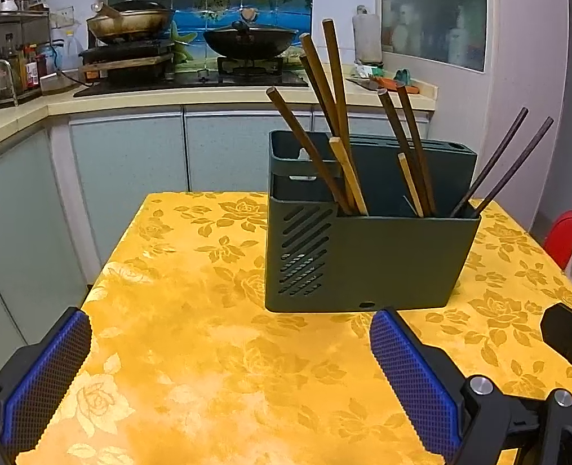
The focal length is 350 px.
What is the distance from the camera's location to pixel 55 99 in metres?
0.891

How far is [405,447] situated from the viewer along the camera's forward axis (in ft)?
0.733

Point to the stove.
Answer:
(206, 80)

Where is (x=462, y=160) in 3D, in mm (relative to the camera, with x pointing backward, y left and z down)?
(-312, -180, -68)

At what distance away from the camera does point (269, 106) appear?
3.034 ft

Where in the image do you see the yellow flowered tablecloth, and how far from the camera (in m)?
(229, 405), 0.252 m

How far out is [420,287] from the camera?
341 mm

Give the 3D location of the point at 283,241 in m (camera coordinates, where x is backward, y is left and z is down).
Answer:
(-0.301, 0.002, 0.008)

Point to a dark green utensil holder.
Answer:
(369,258)

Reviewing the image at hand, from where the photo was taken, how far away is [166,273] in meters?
0.386

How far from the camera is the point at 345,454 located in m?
0.220

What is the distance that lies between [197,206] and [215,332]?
26.0cm

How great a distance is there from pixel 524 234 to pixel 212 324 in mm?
531

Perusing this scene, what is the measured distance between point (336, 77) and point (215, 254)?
11.15 inches

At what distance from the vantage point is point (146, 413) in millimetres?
233

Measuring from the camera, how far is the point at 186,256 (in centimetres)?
41.7

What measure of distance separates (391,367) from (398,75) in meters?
1.184

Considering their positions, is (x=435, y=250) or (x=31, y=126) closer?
(x=435, y=250)

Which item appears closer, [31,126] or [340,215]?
[340,215]
